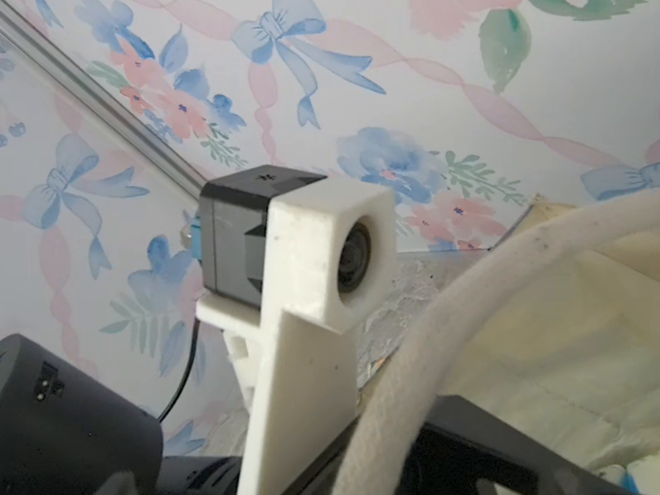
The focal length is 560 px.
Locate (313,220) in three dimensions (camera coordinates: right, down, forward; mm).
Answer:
(-4, -7, 137)

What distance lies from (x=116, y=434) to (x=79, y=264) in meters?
0.746

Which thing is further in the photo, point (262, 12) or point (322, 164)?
point (322, 164)

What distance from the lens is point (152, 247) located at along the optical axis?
0.942 m

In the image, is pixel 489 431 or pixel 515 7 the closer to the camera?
pixel 489 431

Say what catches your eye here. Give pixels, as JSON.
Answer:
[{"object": "cream handle", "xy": [408, 363]}]

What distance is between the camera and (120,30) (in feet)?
2.385

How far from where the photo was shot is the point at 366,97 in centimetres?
61.9

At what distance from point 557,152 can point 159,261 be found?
65.8cm

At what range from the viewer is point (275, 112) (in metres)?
0.720

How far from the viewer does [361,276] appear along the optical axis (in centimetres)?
15.4

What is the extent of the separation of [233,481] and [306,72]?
50.8 cm

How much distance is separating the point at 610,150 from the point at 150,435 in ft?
1.575

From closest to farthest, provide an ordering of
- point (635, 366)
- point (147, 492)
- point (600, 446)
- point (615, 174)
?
point (147, 492)
point (635, 366)
point (600, 446)
point (615, 174)

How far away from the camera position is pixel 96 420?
0.186m

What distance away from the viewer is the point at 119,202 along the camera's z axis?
0.908 m

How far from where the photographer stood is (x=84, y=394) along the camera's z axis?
0.186 m

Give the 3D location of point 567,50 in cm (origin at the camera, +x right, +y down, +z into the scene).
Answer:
(20.3, -15.8, 45.5)
